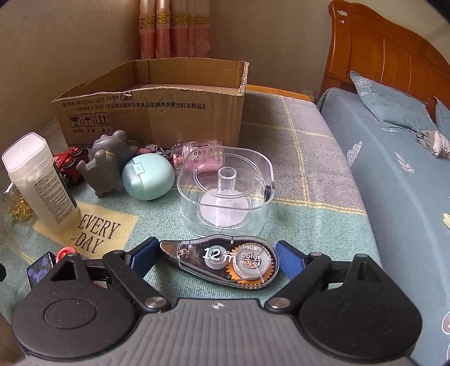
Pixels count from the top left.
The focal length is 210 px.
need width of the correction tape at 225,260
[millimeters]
32
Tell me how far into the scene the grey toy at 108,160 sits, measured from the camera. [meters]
0.174
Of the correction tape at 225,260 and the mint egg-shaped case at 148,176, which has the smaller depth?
correction tape
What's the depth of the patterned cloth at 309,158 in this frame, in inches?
9.9
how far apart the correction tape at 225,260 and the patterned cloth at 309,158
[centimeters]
19.2
